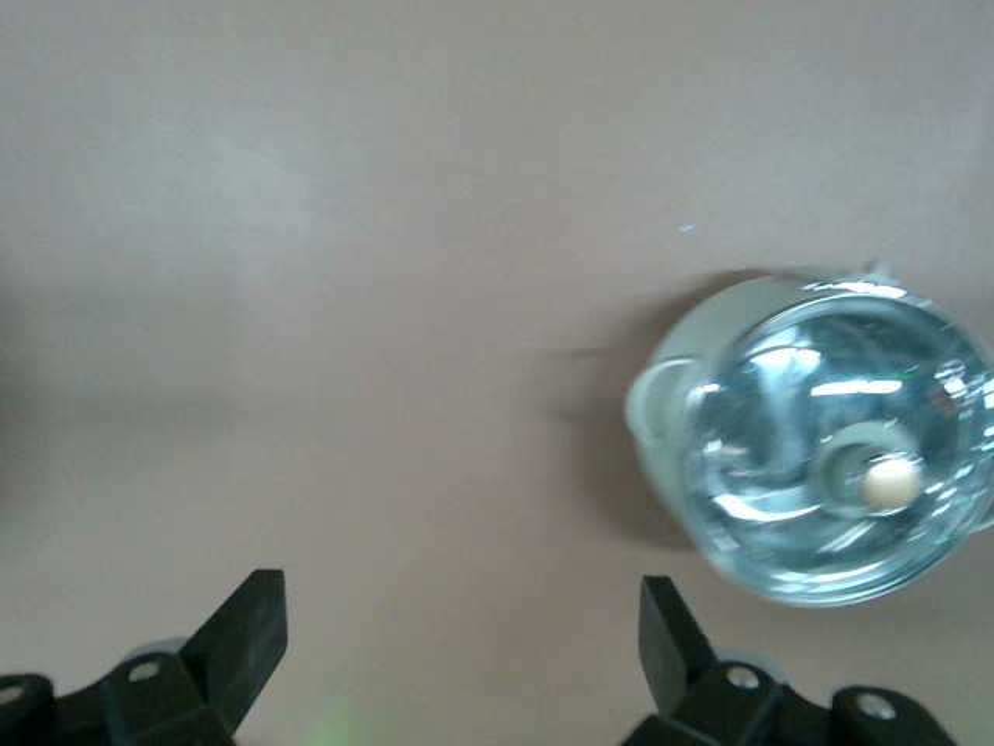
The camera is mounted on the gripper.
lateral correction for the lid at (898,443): 269 millimetres right.
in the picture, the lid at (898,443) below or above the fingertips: Above.
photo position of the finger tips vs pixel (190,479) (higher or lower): Lower.
